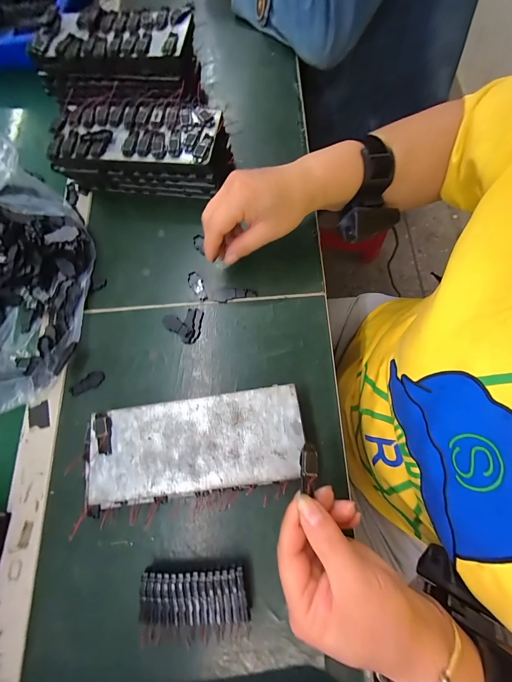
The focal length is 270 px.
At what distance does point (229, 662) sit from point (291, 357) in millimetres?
259

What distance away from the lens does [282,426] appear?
0.803 feet

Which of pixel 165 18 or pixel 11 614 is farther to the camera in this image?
pixel 165 18

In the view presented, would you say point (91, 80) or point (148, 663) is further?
point (91, 80)

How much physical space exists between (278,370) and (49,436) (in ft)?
0.822

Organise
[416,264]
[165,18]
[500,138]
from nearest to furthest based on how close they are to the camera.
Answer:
1. [500,138]
2. [165,18]
3. [416,264]

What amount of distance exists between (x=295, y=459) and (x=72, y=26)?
1.925 feet

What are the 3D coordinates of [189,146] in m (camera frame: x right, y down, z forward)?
(-0.073, -0.214, 0.300)

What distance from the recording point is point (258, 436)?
0.244 m

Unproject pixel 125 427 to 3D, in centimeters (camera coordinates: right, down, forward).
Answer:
(-12.2, 8.2, 25.6)

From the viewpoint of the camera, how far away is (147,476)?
243mm

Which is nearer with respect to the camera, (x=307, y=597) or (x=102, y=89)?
(x=307, y=597)

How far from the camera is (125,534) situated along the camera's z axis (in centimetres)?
25.8

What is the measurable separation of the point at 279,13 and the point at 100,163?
0.356 m

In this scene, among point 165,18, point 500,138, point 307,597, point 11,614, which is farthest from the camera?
point 165,18

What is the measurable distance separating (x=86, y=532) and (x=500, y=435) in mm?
355

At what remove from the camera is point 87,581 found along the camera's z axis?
246 mm

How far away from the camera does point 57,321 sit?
0.316 m

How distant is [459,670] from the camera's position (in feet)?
0.570

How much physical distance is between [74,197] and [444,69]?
81.1 cm

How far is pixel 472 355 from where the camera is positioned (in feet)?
0.660

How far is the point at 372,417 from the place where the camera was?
0.312 metres

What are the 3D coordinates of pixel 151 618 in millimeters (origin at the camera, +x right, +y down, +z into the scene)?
(-87, 230, 227)
